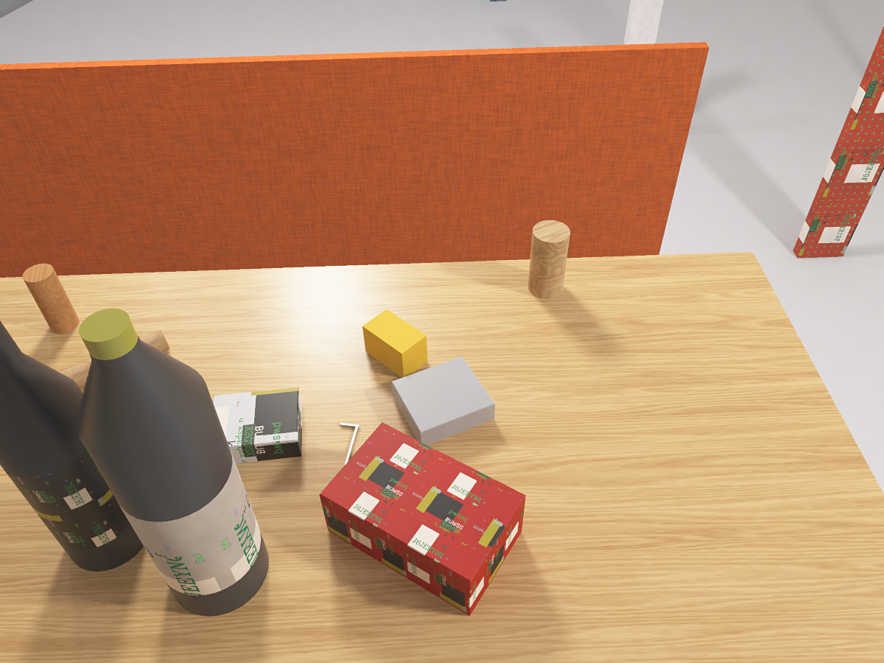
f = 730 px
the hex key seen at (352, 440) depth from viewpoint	0.77 meters.
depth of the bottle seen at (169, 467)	0.49 meters.
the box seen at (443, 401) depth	0.77 meters.
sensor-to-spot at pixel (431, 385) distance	0.79 meters.
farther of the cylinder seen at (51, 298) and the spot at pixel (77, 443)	The cylinder seen at (51, 298).
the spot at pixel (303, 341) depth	0.88 meters.
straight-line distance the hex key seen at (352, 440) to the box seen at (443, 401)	0.10 meters.
